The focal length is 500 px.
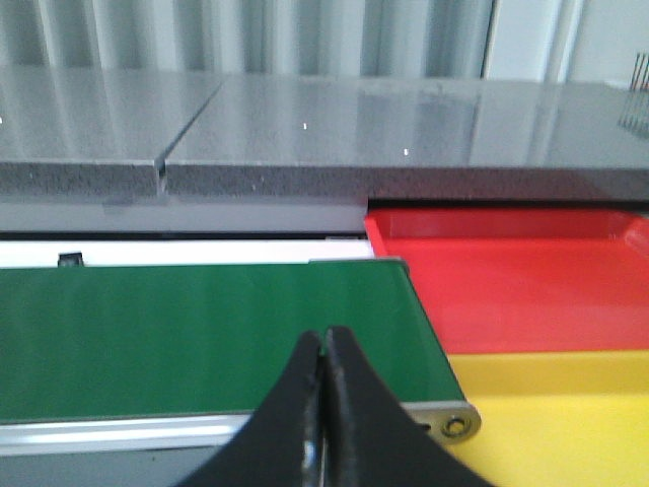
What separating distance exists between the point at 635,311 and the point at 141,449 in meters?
0.427

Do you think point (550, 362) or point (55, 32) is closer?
point (550, 362)

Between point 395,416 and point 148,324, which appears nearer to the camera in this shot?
point 395,416

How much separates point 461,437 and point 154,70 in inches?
39.11

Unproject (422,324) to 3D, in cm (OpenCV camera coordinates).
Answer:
(6.5, 5.9, 32.2)

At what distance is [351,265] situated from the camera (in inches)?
15.11

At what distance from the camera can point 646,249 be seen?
55.2cm

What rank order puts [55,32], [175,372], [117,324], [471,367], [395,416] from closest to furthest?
[395,416]
[175,372]
[117,324]
[471,367]
[55,32]

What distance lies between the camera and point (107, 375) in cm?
27.1

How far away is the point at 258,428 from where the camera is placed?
2.93 inches

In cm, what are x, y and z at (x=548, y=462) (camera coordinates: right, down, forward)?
(13.8, 14.0, 30.7)

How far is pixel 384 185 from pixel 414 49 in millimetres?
660

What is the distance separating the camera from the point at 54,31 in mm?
1052

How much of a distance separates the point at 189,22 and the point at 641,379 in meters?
1.033

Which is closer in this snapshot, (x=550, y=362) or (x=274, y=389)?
(x=274, y=389)

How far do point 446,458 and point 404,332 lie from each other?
252 millimetres

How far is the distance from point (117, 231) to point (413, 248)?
12.93 inches

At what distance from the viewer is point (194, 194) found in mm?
526

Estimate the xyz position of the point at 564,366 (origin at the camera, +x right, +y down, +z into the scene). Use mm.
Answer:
(169, 94, 351)

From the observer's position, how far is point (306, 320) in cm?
32.1

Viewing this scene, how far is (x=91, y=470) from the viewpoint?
25.5 centimetres

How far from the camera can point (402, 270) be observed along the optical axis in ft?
1.249

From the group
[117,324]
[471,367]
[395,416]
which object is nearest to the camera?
[395,416]
